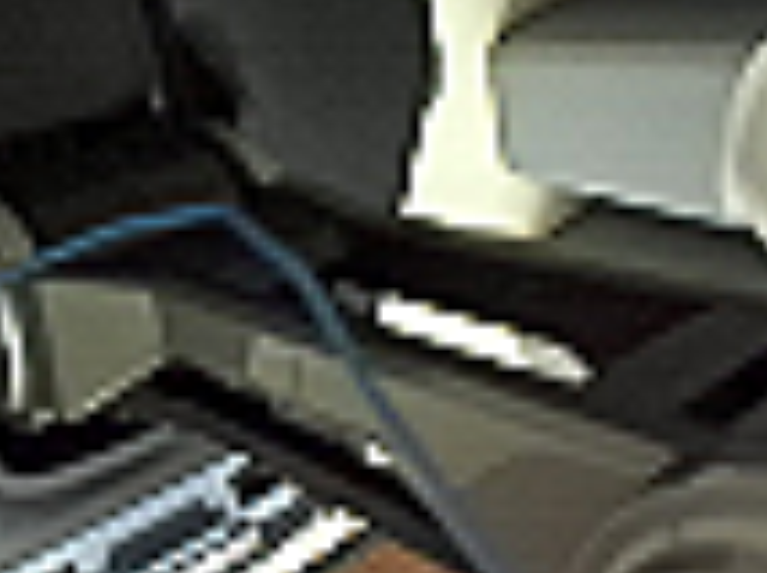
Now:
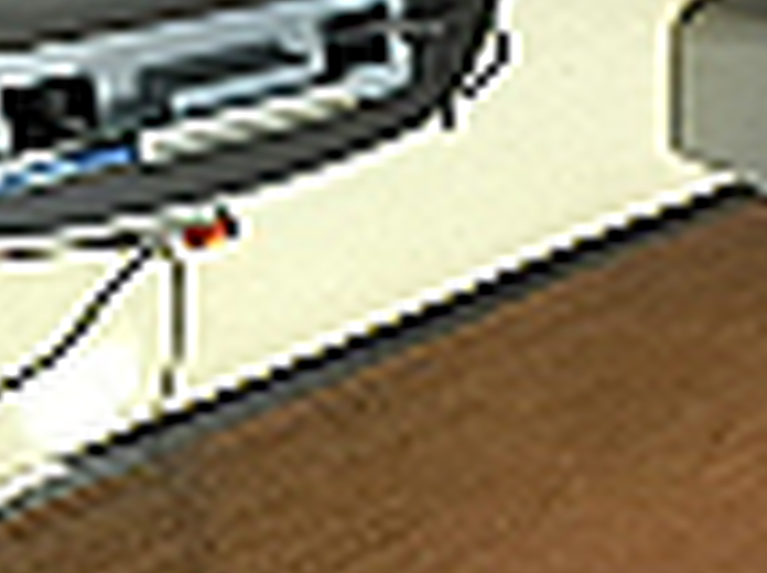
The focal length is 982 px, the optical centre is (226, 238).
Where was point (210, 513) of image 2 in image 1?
out of view
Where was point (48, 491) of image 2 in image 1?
out of view
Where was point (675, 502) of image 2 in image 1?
out of view
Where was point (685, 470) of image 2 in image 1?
out of view
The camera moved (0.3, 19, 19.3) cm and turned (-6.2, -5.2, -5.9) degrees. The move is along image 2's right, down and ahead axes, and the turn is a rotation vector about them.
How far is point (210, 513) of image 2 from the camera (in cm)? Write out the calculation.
In image 1: out of view, so can't triangulate
Estimated depth ≈ 101.4 cm
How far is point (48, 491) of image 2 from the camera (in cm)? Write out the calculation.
In image 1: out of view, so can't triangulate
Estimated depth ≈ 90.7 cm
